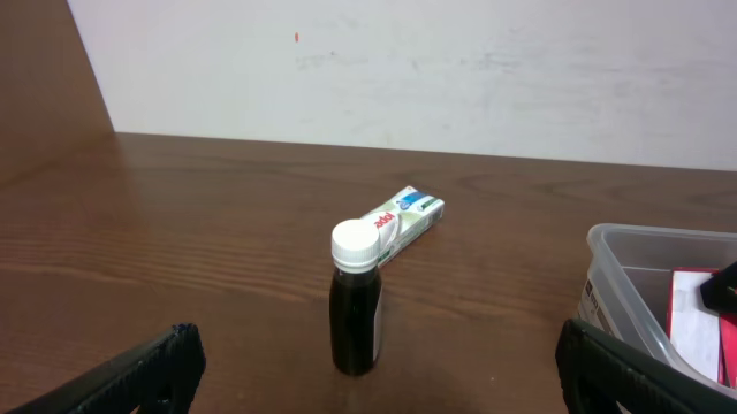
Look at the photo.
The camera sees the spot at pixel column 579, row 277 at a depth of 36.3 centimetres.
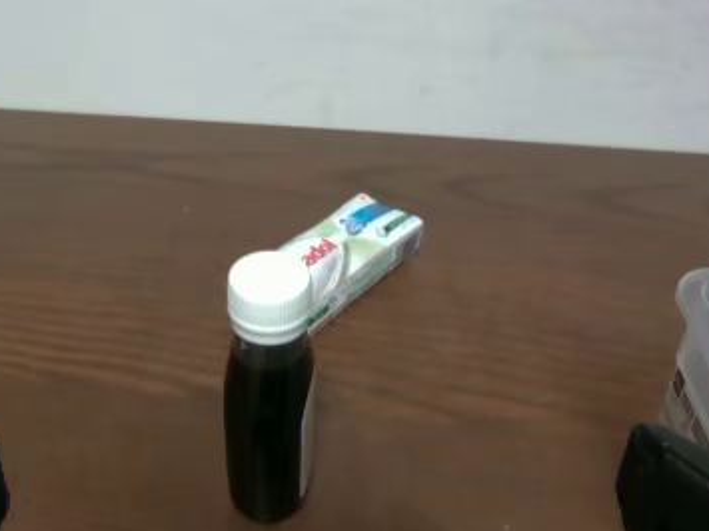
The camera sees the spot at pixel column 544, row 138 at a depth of 61.0 centimetres.
